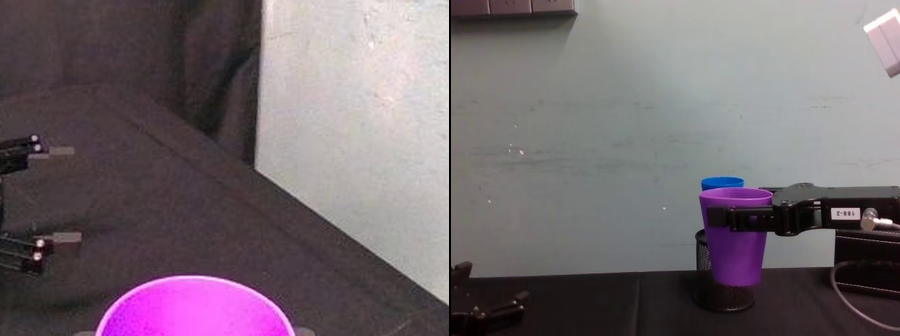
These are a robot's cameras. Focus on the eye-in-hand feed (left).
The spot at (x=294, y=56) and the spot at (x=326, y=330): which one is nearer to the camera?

the spot at (x=326, y=330)

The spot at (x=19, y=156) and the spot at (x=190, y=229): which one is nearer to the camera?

the spot at (x=19, y=156)

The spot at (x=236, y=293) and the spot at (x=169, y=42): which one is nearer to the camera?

the spot at (x=236, y=293)

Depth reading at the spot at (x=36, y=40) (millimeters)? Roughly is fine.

833 mm

